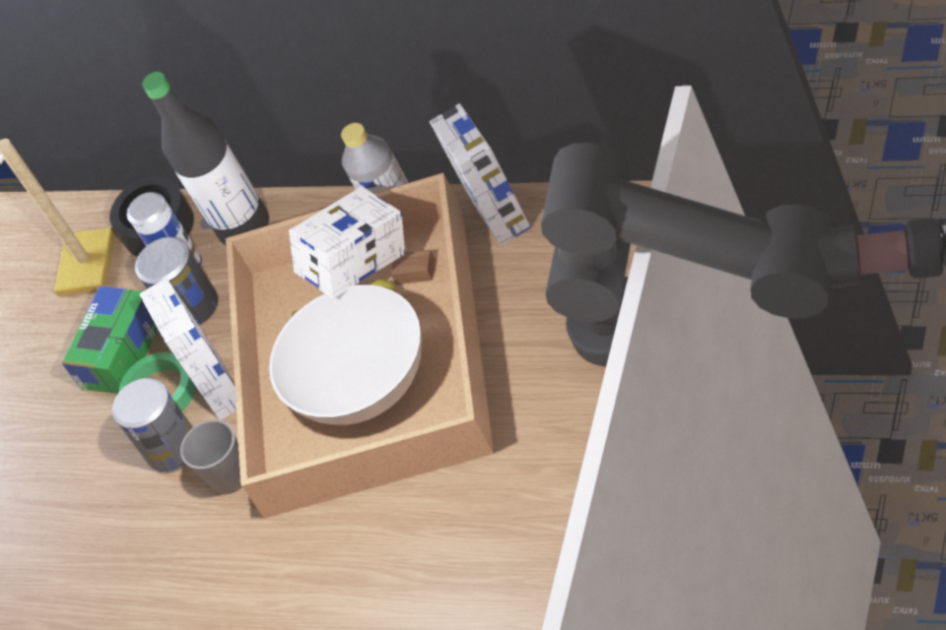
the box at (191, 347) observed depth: 3.7 m.
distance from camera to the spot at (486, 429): 3.7 m.
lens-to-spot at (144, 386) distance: 3.8 m.
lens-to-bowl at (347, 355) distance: 3.8 m.
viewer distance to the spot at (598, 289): 3.6 m.
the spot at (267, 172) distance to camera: 4.6 m.
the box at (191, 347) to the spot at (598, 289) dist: 0.5 m.
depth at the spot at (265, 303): 3.9 m.
